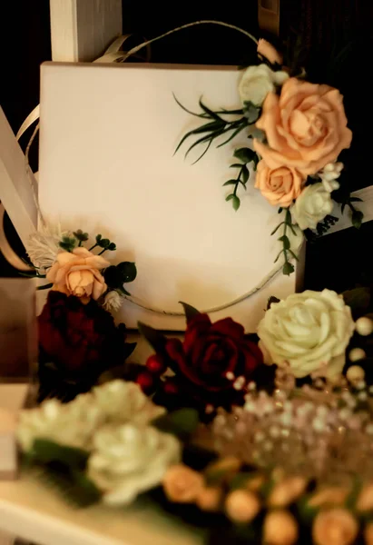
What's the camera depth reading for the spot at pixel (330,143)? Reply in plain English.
The depth is 67.7 cm.
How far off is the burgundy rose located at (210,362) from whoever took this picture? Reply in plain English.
It's roughly 66.0 cm from the lens.
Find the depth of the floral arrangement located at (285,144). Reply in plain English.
68.2 cm, roughly.
